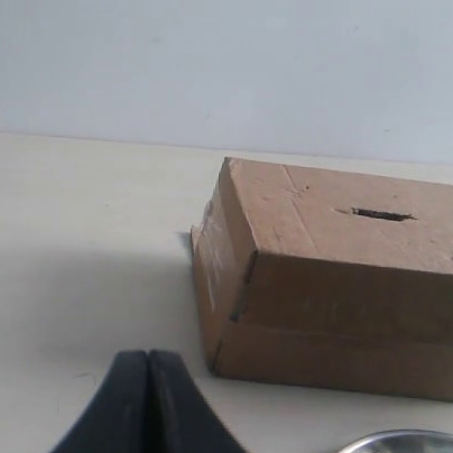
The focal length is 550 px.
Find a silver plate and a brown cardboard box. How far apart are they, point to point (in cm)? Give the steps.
Silver plate: pixel (424, 447), depth ≈ 33.7 cm
Brown cardboard box: pixel (347, 280), depth ≈ 32.7 cm
Difference across the image ≈ 11.3 cm
Depth difference = 33.7 − 32.7 = 1.0 cm
Distance = √(difference across the image² + depth difference²) = √(11.3² + 1.0²) = 11.3 cm
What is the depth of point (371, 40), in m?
0.660
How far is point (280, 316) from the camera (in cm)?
34.2
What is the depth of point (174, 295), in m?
0.448
